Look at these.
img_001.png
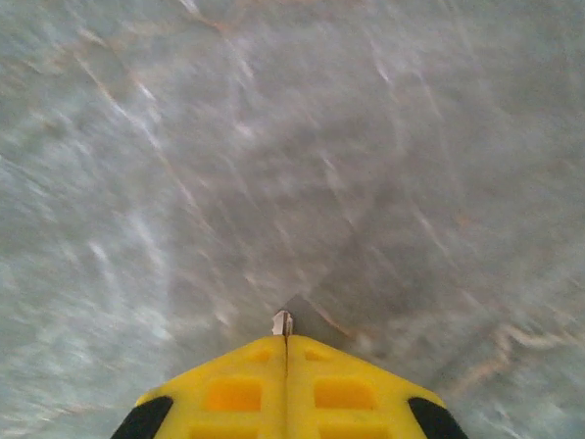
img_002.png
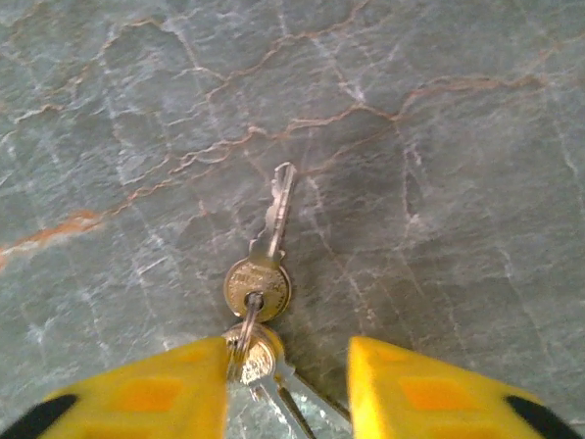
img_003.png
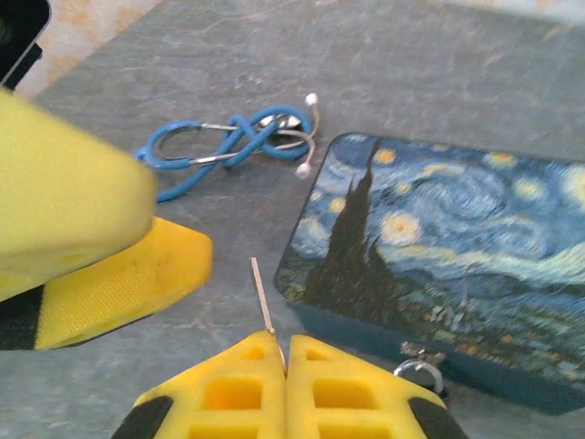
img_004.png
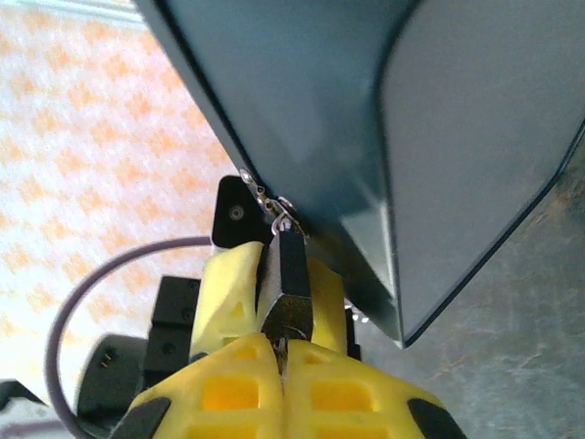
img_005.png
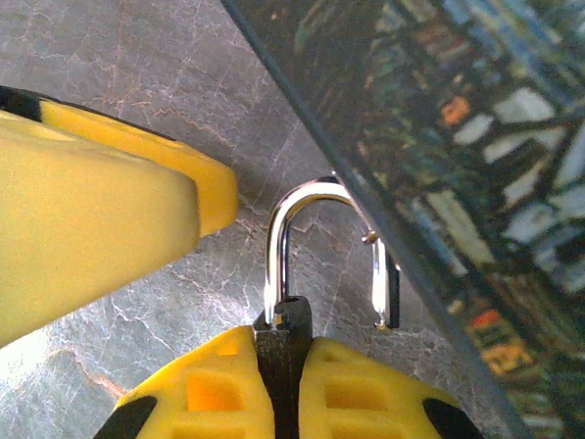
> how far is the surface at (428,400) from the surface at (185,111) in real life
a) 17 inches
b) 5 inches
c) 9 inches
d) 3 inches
b
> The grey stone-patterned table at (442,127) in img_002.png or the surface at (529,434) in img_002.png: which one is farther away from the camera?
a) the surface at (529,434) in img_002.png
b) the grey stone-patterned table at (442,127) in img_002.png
b
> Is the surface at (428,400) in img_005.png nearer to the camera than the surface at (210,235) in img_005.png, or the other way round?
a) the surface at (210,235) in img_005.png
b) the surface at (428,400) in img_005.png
b
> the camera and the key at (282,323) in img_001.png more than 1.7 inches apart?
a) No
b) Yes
b
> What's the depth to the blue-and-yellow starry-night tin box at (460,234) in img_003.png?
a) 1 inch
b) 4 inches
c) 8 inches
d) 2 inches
c
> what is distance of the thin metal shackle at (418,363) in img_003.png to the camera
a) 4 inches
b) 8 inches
b
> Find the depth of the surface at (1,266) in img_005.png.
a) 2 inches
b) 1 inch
a
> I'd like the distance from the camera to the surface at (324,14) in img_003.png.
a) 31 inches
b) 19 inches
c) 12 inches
b
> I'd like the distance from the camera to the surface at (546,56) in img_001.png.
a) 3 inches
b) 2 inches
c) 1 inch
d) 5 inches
a
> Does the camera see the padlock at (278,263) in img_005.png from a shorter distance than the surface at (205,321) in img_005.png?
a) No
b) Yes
b
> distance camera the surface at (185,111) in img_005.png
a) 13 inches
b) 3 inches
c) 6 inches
c
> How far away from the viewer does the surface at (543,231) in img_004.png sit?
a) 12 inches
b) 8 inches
b
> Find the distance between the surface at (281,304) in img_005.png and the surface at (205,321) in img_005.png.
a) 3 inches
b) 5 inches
a
